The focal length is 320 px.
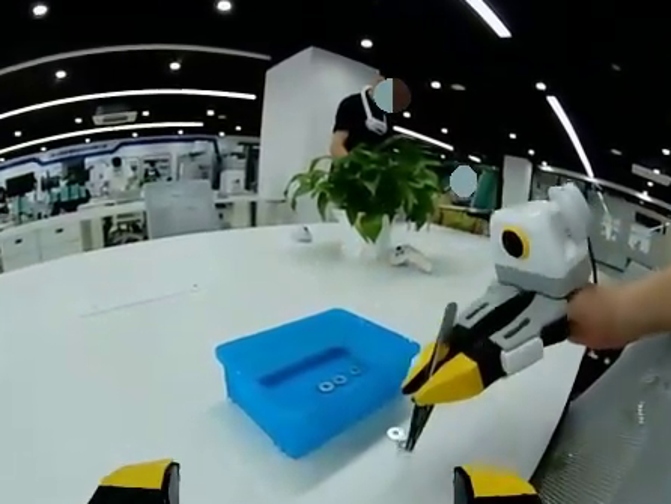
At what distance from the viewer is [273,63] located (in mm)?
3301

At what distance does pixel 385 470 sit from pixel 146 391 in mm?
244

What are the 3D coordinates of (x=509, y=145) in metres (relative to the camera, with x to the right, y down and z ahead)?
(2.900, -1.935, 4.616)

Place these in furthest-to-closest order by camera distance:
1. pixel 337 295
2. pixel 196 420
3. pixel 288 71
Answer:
1. pixel 288 71
2. pixel 337 295
3. pixel 196 420

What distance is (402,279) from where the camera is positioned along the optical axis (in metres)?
0.706

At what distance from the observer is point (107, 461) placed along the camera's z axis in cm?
16.3

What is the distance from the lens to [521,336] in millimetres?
183

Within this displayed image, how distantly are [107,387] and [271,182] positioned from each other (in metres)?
3.252

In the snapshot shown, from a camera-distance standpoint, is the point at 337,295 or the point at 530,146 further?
the point at 530,146

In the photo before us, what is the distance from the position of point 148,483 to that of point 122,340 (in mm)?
364

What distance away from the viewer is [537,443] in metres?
0.224

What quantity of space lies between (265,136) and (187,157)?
199.4cm

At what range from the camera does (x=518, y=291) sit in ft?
0.743

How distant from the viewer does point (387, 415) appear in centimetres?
26.7

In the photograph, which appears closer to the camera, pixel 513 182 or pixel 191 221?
pixel 191 221

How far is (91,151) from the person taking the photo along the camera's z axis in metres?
3.666

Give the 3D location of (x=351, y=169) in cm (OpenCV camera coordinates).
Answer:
(3.9, -20.2, 75.4)

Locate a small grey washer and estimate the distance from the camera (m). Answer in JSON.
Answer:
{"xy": [399, 438], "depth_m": 0.237}
